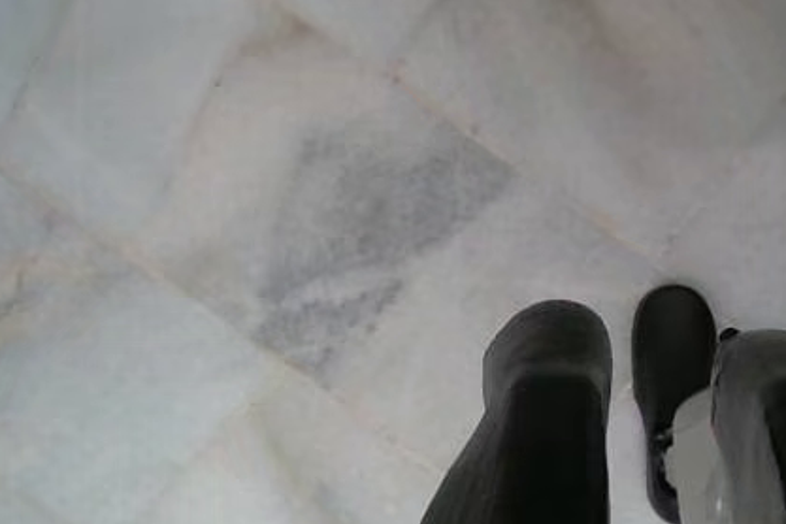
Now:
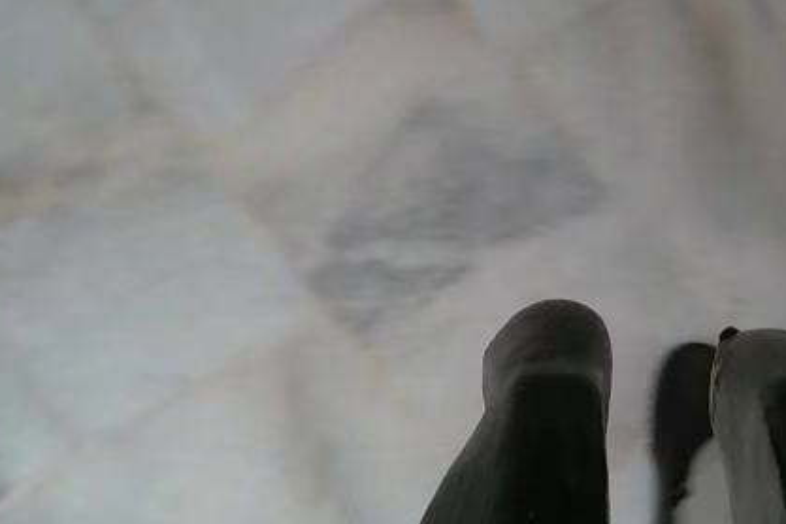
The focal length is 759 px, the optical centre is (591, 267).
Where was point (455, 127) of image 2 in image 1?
[346, 150]
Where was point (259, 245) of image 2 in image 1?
[200, 319]
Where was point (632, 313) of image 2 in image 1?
[571, 280]
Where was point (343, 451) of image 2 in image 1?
[340, 487]
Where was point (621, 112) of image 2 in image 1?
[501, 86]
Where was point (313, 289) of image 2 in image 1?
[264, 345]
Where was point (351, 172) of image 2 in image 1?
[263, 224]
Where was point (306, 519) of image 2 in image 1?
out of view
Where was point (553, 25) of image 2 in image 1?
[409, 20]
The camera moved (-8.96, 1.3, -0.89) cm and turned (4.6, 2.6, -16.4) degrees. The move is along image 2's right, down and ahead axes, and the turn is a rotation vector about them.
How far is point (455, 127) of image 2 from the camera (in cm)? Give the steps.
In image 1: (346, 150)
Lens distortion: small
With the camera's turn undone = (346, 150) rotated by (-4.6, -2.6, 16.4) degrees = (346, 141)
Parallax in x = 346 - 455 = -109 px
Pixels from centre = 346 - 591 = -245 px
Depth = (focal length * move right - pixels from centre * move ahead) / parallax = (759 * (-8.96) - (-245) * (-0.89)) / (-109) = (-6800.64 - 218.05) / (-109) = -7018.69 / (-109) = 64.4 cm
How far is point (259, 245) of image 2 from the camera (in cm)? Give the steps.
In image 1: (200, 319)
Lens distortion: small
With the camera's turn undone = (200, 319) rotated by (-4.6, -2.6, 16.4) degrees = (147, 261)
Parallax in x = 147 - 259 = -112 px
Pixels from centre = 147 - 591 = -444 px
Depth = (focal length * move right - pixels from centre * move ahead) / parallax = (759 * (-8.96) - (-444) * (-0.89)) / (-112) = (-6800.64 - 395.16) / (-112) = -7195.8 / (-112) = 64.2 cm
